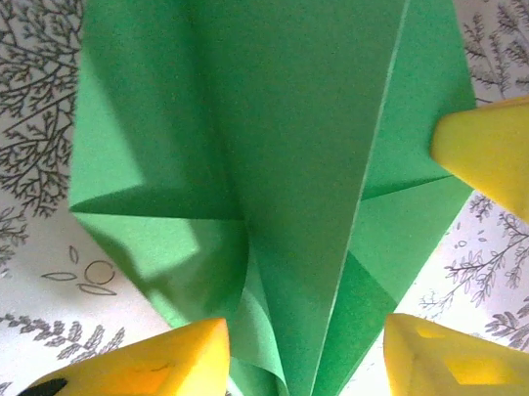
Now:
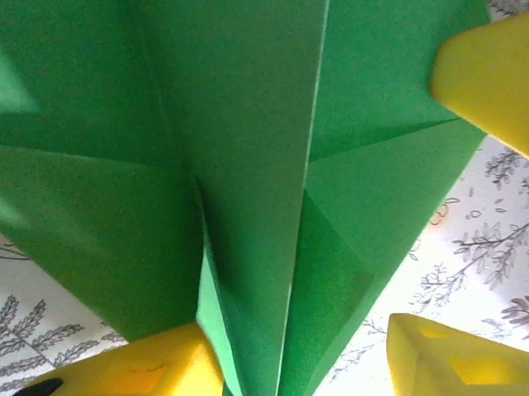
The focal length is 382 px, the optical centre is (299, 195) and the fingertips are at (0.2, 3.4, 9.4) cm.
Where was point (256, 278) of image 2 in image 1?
[299, 306]
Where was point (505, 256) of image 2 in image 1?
[486, 278]
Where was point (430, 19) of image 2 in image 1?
[428, 97]
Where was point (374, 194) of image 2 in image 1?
[389, 232]
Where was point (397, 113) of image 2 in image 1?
[406, 170]
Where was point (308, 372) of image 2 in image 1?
[335, 382]
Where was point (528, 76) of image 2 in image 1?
[505, 153]
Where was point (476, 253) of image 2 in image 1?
[463, 277]
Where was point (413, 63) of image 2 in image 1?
[417, 131]
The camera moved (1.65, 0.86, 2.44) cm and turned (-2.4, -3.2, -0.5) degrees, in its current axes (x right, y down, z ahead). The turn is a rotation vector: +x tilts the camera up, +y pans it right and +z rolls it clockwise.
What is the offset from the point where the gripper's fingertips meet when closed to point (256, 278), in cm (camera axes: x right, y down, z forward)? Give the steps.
Match in image 1: (299, 306)
Lens distortion: small
Corrected for the turn = (299, 306) rotated by (2.4, 3.2, 0.5) degrees = (319, 289)
Disparity in x = 319 − 256 = 63 px
Pixels from centre = 319 − 299 = 20 px
Depth = (focal length × move right − pixels from centre × move ahead) ÷ disparity = (382 × 1.65 − 20 × 2.44) ÷ 63 = (630.3 − 48.8) ÷ 63 = 581.5 ÷ 63 = 9.2 cm
Right of the camera = (x − centre x) × depth ÷ focal length = (256 − 299) × 9.2 ÷ 382 = -1.0 cm
Down from the camera = (y − centre y) × depth ÷ focal length = (278 − 195) × 9.2 ÷ 382 = 2.0 cm
From the fingertips = (right, down, depth) − fingertips = (-1.0, 2.0, 9.2) − (0.2, 3.4, 9.4) = (-1.2, -1.4, -0.2) cm
Would closing now pinch that exact spot? maybe
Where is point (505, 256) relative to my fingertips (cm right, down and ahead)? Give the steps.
Match in image 1: (486, 278)
Lens distortion: small
Corrected for the turn = (486, 278) rotated by (2.4, 3.2, 0.5) degrees = (511, 265)
Disparity in y = 265 − 256 = 9 px, too small to triangulate
Depth ≈ 16.1 cm
Right of the camera = (x − centre x) × depth ÷ focal length = (505 − 299) × 16.1 ÷ 382 = 8.7 cm
Down from the camera = (y − centre y) × depth ÷ focal length = (256 − 195) × 16.1 ÷ 382 = 2.6 cm
From the fingertips = (right, down, depth) − fingertips = (8.7, 2.6, 16.1) − (0.2, 3.4, 9.4) = (8.5, -0.8, 6.7) cm
Would closing now pinch that exact spot? no
